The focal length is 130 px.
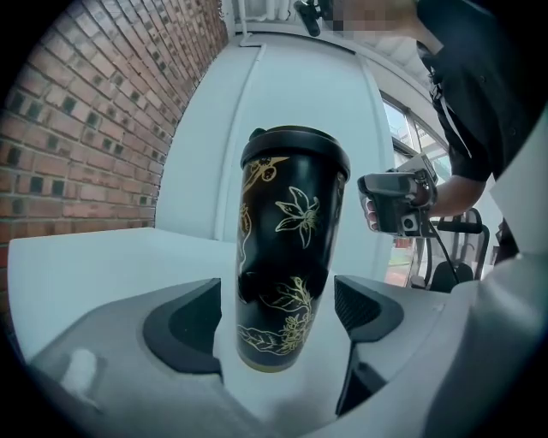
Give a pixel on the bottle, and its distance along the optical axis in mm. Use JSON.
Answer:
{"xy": [294, 247], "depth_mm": 68}

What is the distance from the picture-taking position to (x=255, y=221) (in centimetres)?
7.4

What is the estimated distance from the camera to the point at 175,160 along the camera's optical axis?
1.895ft

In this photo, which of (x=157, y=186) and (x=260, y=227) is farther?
(x=157, y=186)

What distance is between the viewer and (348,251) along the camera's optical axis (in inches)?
24.26

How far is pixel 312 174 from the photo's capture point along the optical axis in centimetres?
6.8

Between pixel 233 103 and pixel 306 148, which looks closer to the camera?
pixel 306 148

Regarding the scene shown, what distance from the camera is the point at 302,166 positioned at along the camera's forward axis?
0.07 meters

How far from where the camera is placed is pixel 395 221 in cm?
17.4

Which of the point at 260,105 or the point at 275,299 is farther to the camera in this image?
the point at 260,105

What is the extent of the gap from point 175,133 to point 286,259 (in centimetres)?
94.2

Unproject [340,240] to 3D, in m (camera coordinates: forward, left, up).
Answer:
(0.615, -0.335, -0.130)

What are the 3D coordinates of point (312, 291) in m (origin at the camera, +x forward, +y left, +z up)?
(0.080, -0.026, -0.053)

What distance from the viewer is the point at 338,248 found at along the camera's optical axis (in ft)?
2.01

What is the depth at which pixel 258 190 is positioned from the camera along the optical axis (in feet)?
0.24

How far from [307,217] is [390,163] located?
967 millimetres

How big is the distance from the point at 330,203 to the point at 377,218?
0.555ft

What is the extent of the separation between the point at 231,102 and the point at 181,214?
2.295ft
